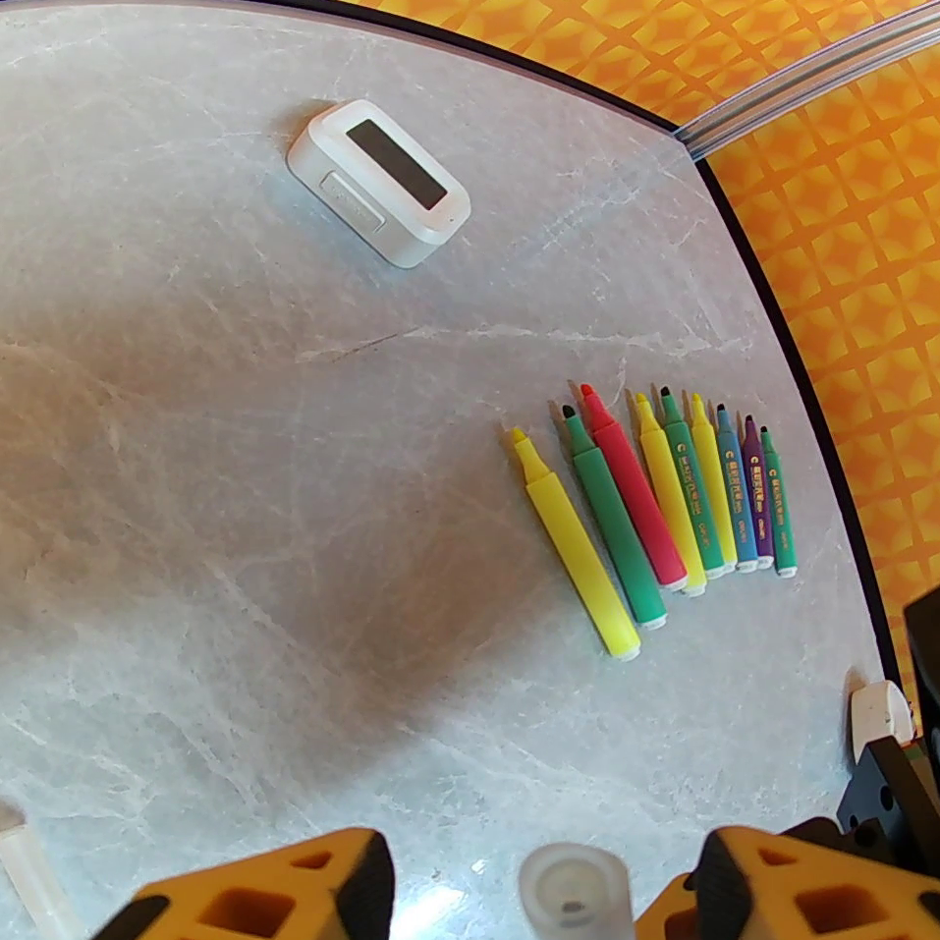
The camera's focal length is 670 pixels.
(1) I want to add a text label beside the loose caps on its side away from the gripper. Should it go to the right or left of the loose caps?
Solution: left
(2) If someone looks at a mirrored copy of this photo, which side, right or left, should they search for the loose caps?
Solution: right
